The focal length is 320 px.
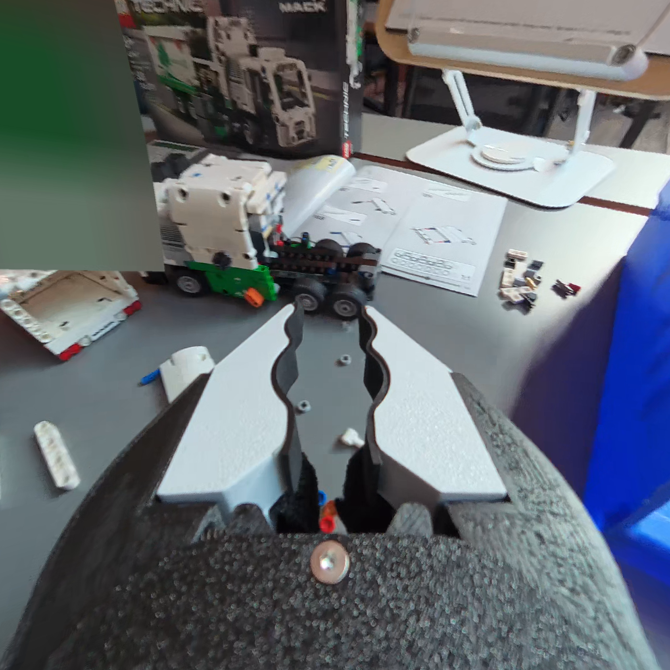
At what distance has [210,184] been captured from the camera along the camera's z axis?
21.6 centimetres

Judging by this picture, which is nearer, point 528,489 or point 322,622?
point 322,622

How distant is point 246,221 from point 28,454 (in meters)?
0.205

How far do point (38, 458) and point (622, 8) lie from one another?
52.5 centimetres

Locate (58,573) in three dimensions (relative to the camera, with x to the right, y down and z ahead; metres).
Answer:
(-0.045, 0.039, 0.051)

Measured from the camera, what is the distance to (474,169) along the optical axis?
417 mm

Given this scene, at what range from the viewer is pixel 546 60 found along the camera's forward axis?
27.2 centimetres

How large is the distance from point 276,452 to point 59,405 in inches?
9.46

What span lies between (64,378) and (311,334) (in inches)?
7.41

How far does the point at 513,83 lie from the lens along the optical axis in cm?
106.3

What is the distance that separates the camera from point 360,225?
34.5 centimetres

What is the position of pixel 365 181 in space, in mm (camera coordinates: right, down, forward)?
(37, -187, 393)

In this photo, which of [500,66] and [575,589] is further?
[500,66]

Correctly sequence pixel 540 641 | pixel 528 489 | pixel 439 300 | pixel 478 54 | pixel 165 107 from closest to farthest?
pixel 540 641 < pixel 528 489 < pixel 439 300 < pixel 478 54 < pixel 165 107

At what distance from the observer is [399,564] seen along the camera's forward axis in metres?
0.048

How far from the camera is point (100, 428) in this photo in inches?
8.34

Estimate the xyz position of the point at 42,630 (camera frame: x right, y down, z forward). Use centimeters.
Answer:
(-4.2, 4.2, 4.5)

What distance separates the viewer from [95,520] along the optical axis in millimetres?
58

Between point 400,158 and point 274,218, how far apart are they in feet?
0.957

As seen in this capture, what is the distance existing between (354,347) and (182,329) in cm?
14.4

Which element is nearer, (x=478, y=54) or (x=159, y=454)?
(x=159, y=454)

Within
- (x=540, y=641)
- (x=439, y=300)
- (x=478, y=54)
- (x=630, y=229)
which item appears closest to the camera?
(x=540, y=641)

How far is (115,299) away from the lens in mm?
268
